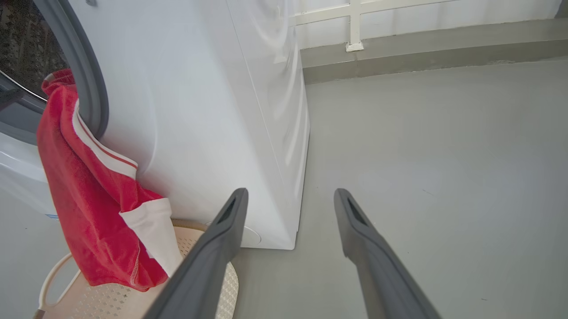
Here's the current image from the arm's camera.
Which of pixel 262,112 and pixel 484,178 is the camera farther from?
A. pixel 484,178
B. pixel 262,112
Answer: A. pixel 484,178
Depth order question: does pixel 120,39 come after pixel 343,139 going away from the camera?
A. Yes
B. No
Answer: B. No
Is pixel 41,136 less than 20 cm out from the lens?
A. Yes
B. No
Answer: B. No
